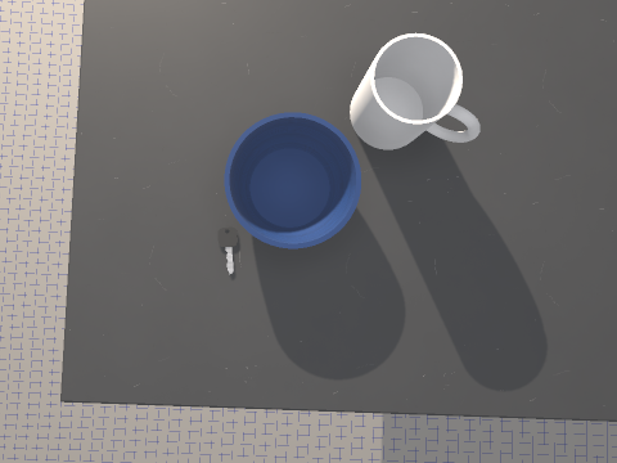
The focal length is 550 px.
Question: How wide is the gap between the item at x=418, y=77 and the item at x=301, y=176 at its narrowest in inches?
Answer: 1.0 inches

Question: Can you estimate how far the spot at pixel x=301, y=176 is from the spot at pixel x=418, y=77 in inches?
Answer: 5.5 inches

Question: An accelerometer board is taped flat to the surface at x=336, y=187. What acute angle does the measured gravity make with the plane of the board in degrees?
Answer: 28°

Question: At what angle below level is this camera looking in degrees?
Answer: 84°

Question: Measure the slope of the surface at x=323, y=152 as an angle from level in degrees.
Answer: 63°

